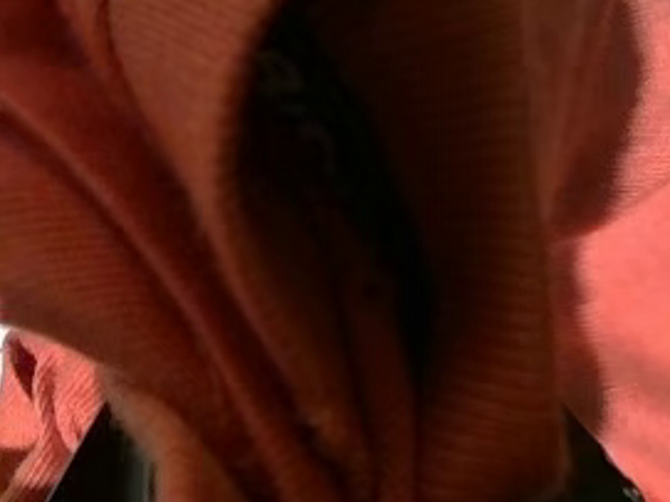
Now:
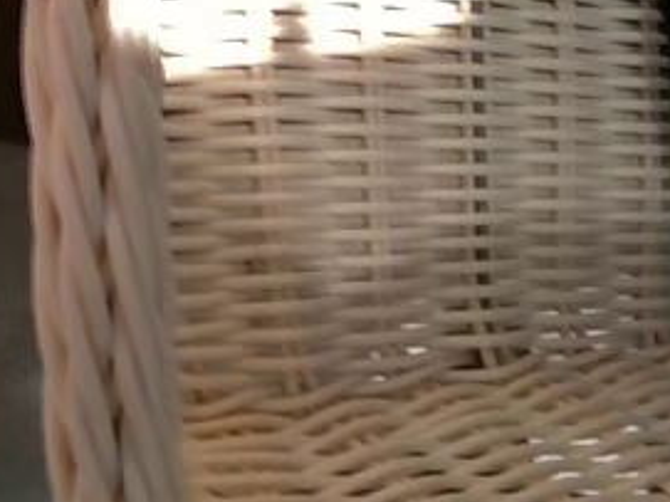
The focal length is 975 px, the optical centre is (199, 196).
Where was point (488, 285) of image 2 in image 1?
out of view
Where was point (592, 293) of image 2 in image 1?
out of view
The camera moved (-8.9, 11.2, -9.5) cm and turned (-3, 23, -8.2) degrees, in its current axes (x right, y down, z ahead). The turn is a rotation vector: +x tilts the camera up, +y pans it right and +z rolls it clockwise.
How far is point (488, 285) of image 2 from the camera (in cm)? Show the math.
Match in image 1: out of view, so can't triangulate
Estimated depth ≈ 19.8 cm
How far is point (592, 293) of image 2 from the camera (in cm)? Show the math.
Match in image 1: out of view, so can't triangulate
Estimated depth ≈ 21.0 cm
